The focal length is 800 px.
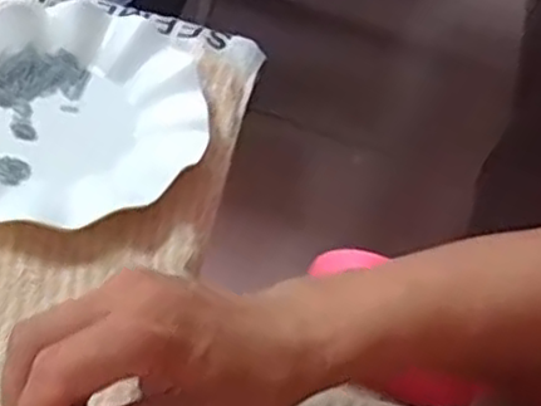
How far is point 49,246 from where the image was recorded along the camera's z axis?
44.9 centimetres

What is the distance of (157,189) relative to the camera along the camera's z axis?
0.463m

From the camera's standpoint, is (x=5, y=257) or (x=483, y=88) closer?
(x=5, y=257)

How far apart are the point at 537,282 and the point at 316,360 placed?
123 millimetres

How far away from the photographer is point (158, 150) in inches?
19.11

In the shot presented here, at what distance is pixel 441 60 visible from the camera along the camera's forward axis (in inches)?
60.97

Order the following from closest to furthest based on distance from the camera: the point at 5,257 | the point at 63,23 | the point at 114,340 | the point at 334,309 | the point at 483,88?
the point at 114,340
the point at 334,309
the point at 5,257
the point at 63,23
the point at 483,88

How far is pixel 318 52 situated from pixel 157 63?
3.505 feet

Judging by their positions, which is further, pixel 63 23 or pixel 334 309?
pixel 63 23

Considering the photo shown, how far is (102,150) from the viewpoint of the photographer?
0.490 m

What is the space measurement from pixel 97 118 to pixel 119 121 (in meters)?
0.015

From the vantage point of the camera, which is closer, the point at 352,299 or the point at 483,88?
the point at 352,299

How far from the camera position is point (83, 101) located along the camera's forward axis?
515 mm

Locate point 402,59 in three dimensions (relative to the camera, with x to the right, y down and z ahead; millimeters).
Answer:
(246, -273, 1547)

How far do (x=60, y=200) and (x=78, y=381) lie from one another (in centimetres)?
17.7

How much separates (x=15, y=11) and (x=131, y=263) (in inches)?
8.03

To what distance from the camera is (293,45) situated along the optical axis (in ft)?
5.130

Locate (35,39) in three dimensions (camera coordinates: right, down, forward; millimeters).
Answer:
(-161, -111, 527)

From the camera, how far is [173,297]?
0.318 m

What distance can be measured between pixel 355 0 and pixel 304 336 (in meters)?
1.225

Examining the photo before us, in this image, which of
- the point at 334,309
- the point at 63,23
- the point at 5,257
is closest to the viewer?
the point at 334,309

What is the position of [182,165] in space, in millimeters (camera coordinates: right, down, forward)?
(-53, -23, 474)

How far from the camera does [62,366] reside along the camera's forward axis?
0.298 metres
